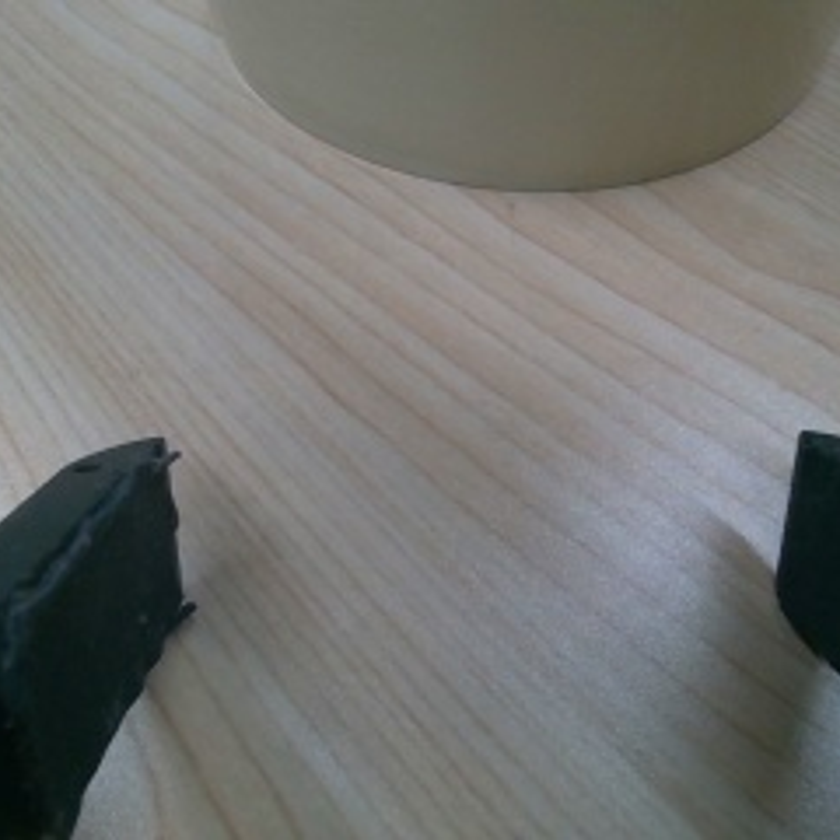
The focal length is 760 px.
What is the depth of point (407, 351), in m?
0.121
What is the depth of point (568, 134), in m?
0.126
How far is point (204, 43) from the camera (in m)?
0.158
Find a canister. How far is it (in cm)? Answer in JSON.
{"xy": [533, 89], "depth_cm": 11.8}
